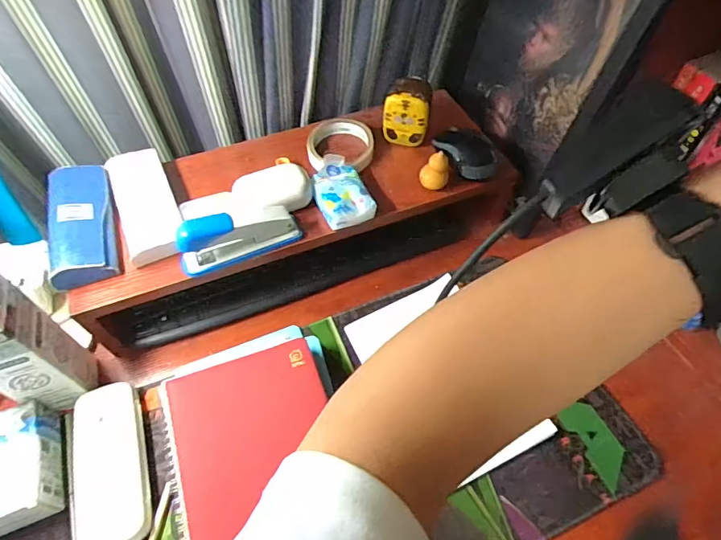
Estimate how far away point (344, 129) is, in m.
0.57
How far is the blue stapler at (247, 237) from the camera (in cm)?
48.8
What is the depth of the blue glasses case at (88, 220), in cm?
50.0
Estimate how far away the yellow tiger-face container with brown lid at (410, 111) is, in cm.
57.5
